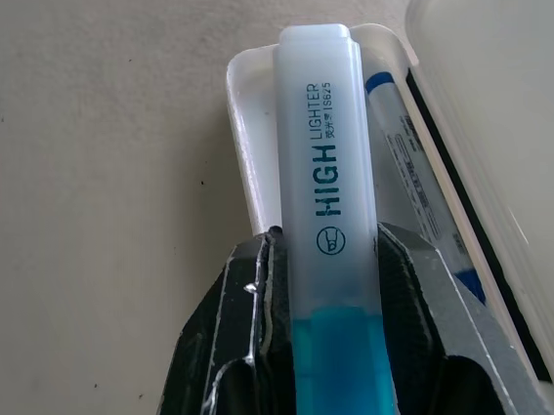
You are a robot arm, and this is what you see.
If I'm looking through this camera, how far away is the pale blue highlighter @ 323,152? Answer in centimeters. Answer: Roughly 9.4 cm.
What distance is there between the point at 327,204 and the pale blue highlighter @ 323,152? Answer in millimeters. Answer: Roughly 13 mm.
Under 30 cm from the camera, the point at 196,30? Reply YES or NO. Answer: YES.
